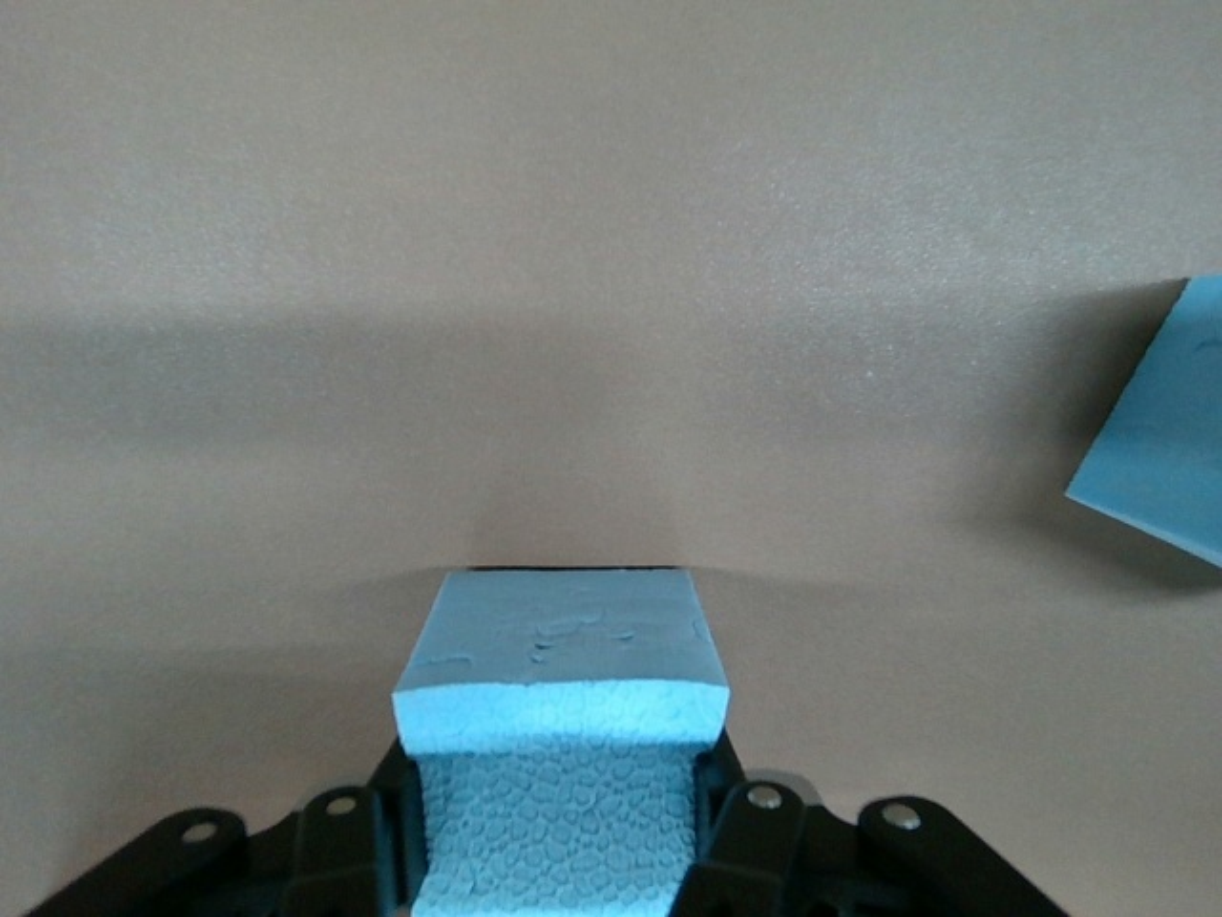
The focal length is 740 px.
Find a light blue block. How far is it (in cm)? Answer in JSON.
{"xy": [562, 696], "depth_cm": 12.8}
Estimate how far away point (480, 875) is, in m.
0.127
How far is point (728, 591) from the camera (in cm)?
19.1
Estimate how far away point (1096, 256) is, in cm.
17.4
